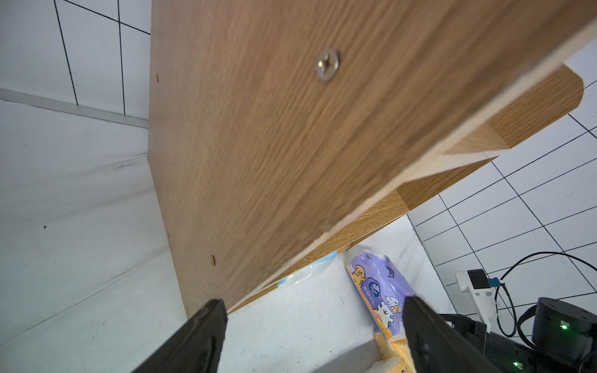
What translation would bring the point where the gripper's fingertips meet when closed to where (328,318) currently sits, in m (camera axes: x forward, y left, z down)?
(0.269, -0.044, 0.166)

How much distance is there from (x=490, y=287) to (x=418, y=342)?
39.1 cm

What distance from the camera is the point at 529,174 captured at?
1.712 ft

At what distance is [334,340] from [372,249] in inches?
9.46

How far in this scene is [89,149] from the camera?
0.303 m

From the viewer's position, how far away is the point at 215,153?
0.446 ft

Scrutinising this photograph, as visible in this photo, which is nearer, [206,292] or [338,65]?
[338,65]

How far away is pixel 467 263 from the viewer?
0.614 meters

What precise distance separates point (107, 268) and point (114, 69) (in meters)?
0.270

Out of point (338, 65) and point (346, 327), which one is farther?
point (346, 327)

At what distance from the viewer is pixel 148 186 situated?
32.0cm

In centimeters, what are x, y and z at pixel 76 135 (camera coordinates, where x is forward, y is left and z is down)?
(30.4, 33.0, -6.9)

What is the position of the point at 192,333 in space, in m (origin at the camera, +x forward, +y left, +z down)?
(0.075, 0.040, 0.049)

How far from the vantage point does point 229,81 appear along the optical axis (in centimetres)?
10.9

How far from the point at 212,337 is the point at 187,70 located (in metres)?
0.163

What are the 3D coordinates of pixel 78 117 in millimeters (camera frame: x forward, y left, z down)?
(318, 343, -98)

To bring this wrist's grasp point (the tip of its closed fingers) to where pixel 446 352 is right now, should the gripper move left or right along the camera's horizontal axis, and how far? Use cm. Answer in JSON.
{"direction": "right", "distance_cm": 4.2}

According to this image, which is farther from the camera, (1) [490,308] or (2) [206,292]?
(1) [490,308]

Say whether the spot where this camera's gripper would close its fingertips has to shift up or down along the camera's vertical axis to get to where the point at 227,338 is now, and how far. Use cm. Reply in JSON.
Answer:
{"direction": "down", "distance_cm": 13.7}

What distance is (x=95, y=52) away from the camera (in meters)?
0.292

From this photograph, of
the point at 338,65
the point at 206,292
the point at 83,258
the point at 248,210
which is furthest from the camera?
the point at 83,258

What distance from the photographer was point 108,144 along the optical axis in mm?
320

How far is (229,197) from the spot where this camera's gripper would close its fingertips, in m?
0.073

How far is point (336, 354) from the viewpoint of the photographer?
0.339 meters

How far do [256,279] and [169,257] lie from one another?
0.232 meters

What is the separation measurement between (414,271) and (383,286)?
27.4 centimetres

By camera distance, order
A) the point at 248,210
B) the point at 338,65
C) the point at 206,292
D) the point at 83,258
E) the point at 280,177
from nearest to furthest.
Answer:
the point at 338,65
the point at 280,177
the point at 248,210
the point at 206,292
the point at 83,258
